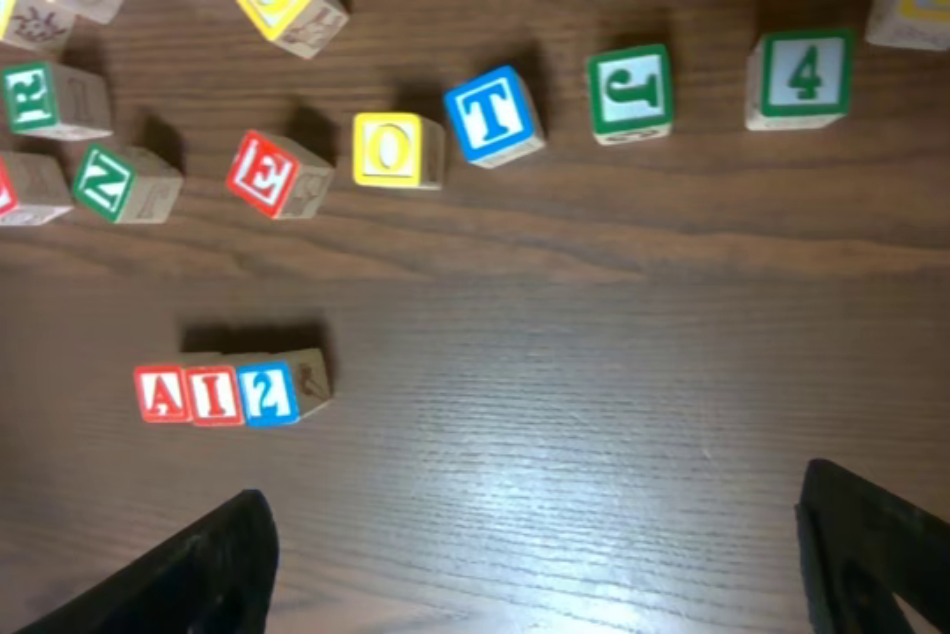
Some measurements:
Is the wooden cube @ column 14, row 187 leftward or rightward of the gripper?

I'm going with left.

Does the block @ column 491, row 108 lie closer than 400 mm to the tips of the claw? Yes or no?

Yes

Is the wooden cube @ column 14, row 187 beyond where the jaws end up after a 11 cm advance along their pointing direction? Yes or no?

Yes

